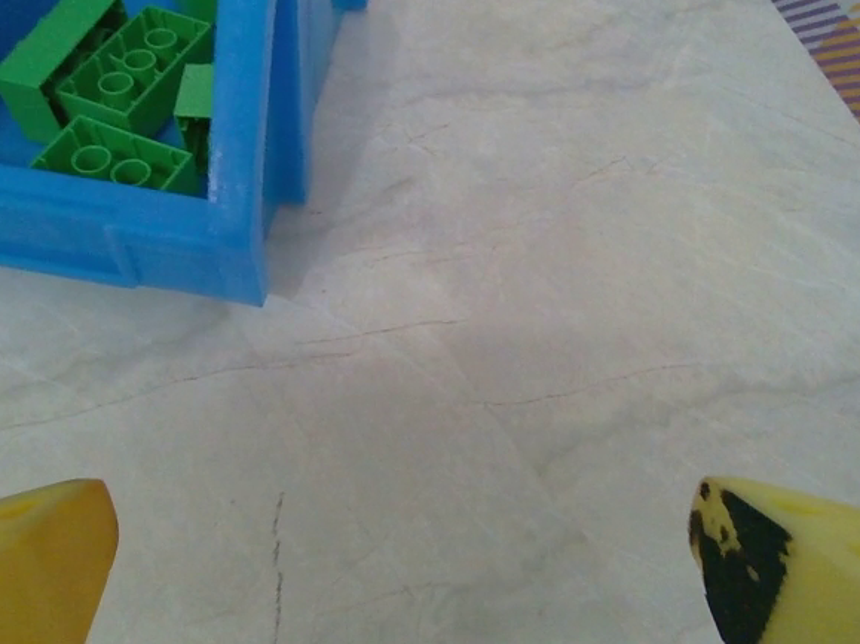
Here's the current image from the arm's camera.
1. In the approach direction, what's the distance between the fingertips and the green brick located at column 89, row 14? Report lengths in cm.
18.7 centimeters.
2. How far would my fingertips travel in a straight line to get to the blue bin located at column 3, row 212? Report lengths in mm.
142 millimeters.
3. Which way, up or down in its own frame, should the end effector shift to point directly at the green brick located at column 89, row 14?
Up.
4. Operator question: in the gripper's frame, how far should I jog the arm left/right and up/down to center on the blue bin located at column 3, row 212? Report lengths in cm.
11.1 centimeters to the left and 2.0 centimeters up.
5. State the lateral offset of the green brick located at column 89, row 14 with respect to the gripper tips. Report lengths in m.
0.124 meters to the left.
